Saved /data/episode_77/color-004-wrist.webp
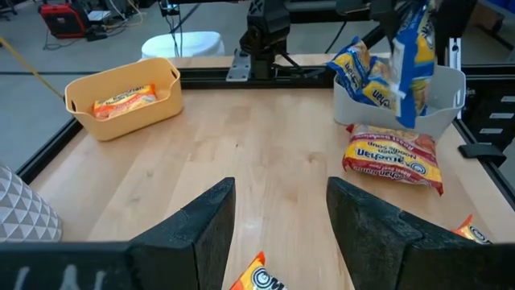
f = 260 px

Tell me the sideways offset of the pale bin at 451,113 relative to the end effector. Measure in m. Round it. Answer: right 0.27
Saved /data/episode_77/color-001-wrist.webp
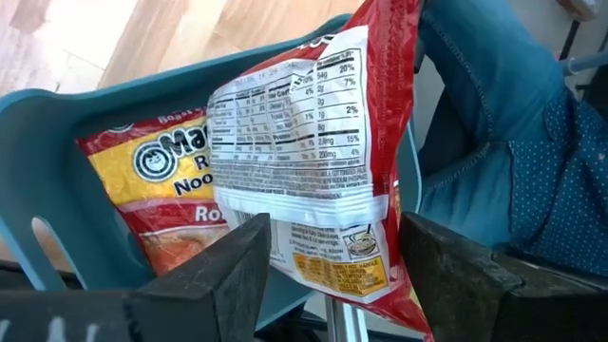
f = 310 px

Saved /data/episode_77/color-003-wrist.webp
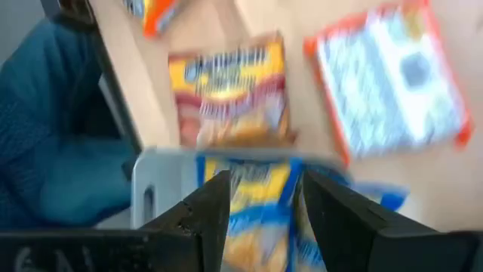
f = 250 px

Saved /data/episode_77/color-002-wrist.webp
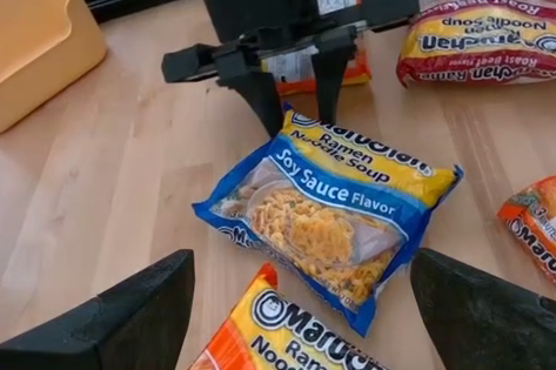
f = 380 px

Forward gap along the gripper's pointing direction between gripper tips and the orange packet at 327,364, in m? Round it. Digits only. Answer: 0.05
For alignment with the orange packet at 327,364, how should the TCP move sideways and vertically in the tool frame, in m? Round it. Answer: right 0.02, down 0.08
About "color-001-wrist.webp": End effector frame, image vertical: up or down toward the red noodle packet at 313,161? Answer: up
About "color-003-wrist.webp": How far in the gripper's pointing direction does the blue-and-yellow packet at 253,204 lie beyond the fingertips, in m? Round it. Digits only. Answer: 0.08
